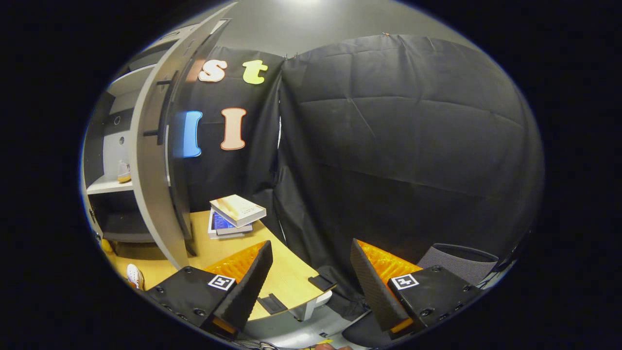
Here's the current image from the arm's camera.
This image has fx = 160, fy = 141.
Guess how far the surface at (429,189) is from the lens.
It's 0.46 metres away.
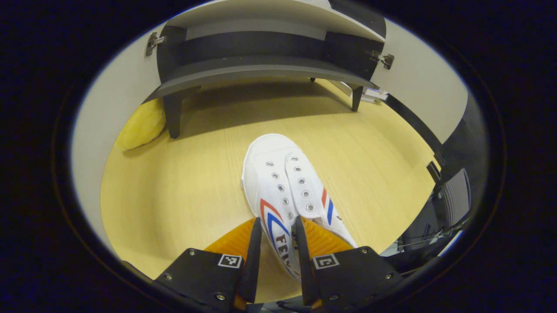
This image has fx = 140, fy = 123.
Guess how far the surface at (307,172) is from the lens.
It's 0.15 metres away.
